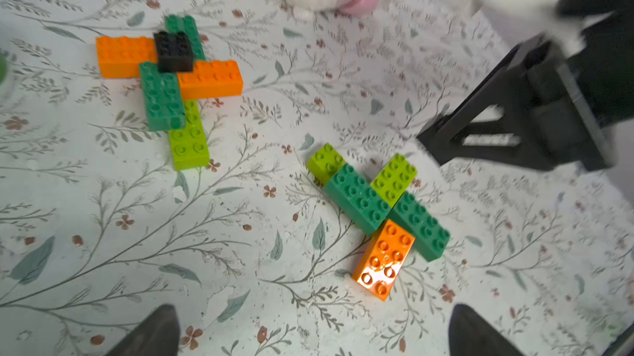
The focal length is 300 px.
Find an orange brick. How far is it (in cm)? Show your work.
Position in the image: (388, 250)
Edge pixels: (366, 250), (400, 267)
Span in pixels = sqrt((400 - 366)**2 + (267 - 250)**2) = 38 px
Physical span ~ 3.6 cm
Distance = focal length * physical span / span in pixels = 300 * 3.6 / 38 = 28.4 cm
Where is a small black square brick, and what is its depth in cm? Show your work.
Position in the image: (173, 43)
Edge pixels: (172, 34), (177, 72)
Span in pixels = sqrt((177 - 172)**2 + (72 - 34)**2) = 38 px
Physical span ~ 3.5 cm
Distance = focal length * physical span / span in pixels = 300 * 3.5 / 38 = 27.6 cm
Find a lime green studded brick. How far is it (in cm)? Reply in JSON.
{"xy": [390, 183], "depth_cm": 32.7}
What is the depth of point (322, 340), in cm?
25.7
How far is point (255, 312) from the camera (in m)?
0.25
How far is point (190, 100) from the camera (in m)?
0.31
